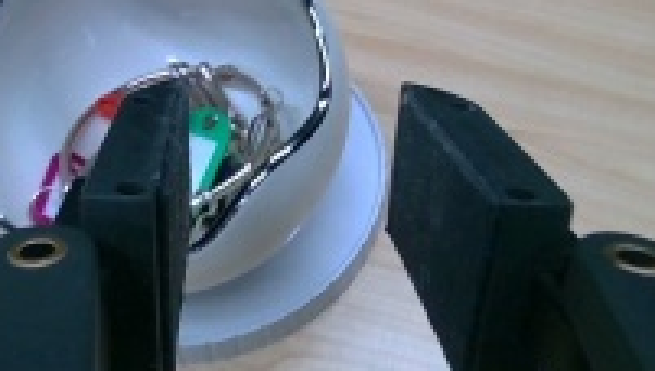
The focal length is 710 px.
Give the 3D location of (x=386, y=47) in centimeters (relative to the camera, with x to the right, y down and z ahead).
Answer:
(2.8, -7.0, 35.7)

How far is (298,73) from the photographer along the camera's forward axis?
272mm

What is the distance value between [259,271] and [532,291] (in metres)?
0.19

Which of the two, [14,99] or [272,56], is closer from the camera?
[14,99]

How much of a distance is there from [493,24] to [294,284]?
0.602 ft

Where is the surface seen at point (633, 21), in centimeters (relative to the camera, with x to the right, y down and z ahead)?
(15.1, -8.3, 36.8)

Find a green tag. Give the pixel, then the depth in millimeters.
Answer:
(206, 144), 266 millimeters

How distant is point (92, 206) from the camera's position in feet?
0.24

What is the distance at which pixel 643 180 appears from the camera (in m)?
0.31

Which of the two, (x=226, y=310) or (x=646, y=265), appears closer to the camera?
(x=646, y=265)

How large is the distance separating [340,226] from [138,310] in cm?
20.5

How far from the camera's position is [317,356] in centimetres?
26.4

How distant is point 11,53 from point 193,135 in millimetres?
76

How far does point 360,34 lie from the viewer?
36.3cm

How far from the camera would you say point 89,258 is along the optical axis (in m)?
0.07

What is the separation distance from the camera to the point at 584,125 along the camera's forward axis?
32.9 centimetres

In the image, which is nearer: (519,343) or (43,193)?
(519,343)

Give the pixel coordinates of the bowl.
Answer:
[34,76]

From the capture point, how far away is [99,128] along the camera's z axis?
280mm
